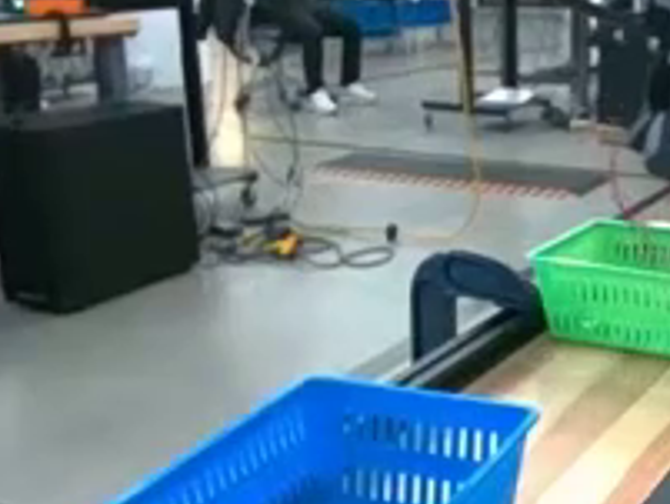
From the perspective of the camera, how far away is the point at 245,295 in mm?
3629

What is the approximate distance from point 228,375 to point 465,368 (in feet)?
7.924

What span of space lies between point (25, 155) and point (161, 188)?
1.451 ft

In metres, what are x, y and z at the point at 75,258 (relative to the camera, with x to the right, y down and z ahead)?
(-0.747, 0.028, 3.571)

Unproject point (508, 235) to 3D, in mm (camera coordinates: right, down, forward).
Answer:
(659, -67, 4143)

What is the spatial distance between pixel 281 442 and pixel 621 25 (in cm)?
27.3

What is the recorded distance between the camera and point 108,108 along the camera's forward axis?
370.7 cm

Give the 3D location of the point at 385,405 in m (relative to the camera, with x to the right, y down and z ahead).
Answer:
(0.022, 0.067, 0.479)

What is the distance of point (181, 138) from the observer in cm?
382.4

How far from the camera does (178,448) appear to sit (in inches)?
102.69

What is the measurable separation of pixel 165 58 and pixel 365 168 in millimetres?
1355

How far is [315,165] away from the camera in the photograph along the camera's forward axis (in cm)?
535.9

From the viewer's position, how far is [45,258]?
3.564 meters

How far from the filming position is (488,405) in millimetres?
452

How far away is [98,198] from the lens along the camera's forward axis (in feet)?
11.874

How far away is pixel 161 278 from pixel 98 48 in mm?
794

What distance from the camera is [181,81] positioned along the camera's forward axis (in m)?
4.112
